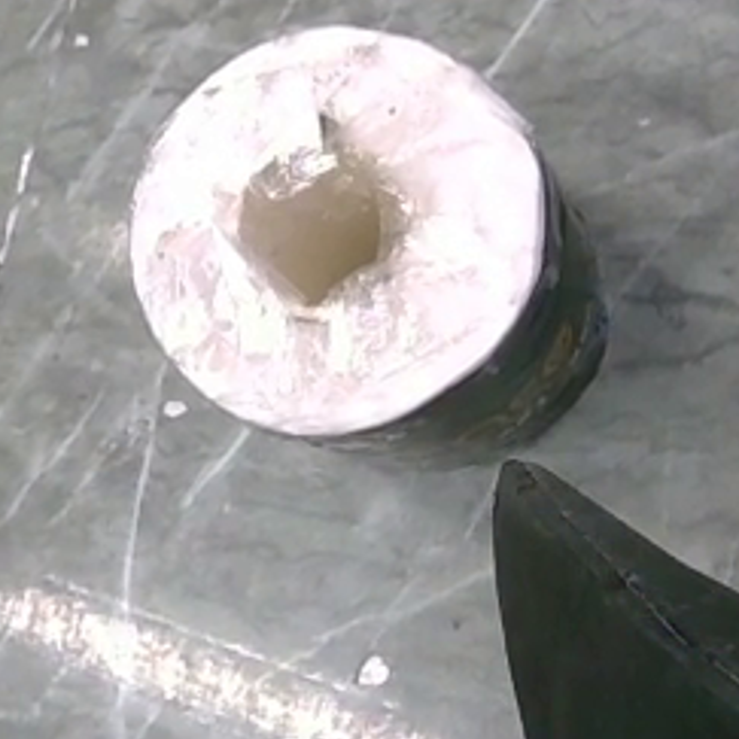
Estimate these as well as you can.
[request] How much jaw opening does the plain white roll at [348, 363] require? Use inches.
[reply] 3.7 inches
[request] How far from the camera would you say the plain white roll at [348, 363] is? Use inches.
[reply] 10.4 inches
